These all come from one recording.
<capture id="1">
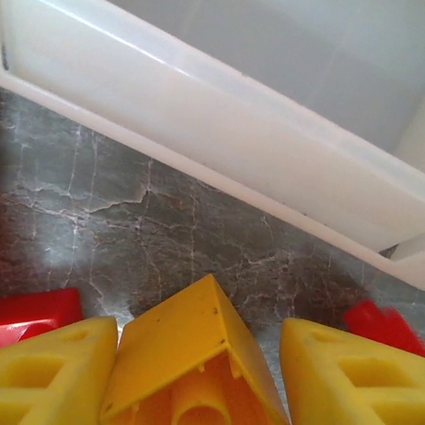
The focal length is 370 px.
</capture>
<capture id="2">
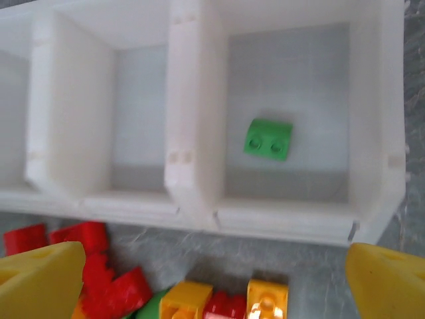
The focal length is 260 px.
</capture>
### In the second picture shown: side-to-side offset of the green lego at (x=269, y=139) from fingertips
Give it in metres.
right by 0.039

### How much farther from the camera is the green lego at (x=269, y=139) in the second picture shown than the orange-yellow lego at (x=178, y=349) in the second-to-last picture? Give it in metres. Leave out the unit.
0.110

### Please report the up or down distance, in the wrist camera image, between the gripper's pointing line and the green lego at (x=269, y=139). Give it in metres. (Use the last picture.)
up by 0.001

